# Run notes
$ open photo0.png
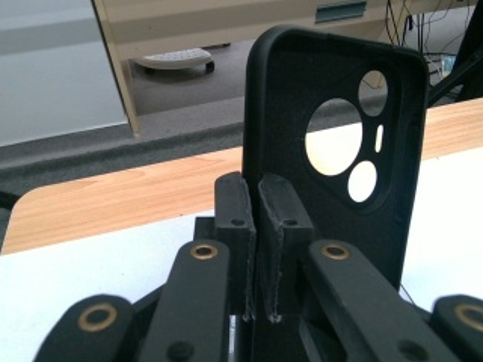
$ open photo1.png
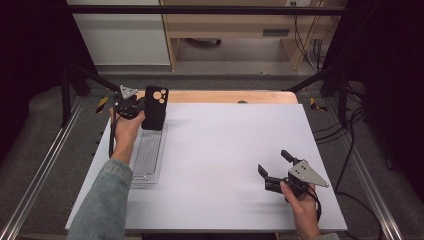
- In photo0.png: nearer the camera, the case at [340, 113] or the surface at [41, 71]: surface at [41, 71]
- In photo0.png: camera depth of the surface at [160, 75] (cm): 176.3
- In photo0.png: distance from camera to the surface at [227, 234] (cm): 8.0
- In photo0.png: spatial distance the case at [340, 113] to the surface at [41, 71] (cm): 126.3
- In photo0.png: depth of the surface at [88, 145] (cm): 133.8
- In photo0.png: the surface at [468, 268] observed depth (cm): 24.0
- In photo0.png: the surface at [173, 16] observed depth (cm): 114.5
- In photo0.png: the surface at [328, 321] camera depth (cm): 6.6
